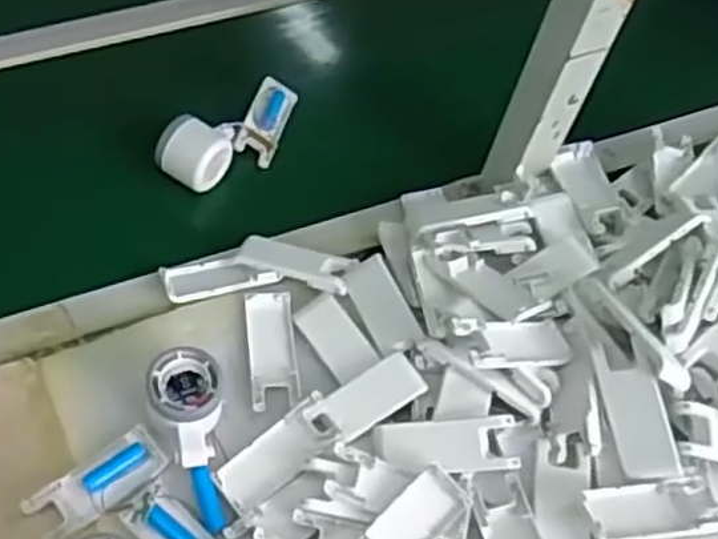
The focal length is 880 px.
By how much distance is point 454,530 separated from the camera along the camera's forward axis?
654mm

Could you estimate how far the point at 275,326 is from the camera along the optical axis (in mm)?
729

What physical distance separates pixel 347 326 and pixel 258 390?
90mm

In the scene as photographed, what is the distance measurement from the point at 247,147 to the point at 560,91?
28.2 centimetres

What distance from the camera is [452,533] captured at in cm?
65.3

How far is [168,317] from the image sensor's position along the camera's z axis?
2.368 ft

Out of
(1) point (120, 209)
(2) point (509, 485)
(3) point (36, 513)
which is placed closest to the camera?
(3) point (36, 513)

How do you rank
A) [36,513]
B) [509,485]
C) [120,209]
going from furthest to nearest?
[120,209], [509,485], [36,513]

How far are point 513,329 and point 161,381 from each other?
26.9cm

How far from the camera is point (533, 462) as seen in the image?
0.687m

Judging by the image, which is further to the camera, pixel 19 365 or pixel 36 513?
pixel 19 365

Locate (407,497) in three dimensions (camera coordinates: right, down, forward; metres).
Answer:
(0.031, 0.161, 0.650)

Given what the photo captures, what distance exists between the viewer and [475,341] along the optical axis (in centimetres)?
68.4

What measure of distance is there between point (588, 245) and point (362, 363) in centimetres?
21.4

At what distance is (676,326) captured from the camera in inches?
27.46

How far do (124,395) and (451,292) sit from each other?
0.904 ft

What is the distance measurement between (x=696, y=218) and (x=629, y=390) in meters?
0.158

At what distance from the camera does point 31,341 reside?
69.1 cm

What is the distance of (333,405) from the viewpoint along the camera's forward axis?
0.696 meters

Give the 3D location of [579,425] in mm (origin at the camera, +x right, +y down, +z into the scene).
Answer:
(156, 112, 688)

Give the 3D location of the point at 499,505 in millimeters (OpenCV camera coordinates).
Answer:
(96, 167, 667)
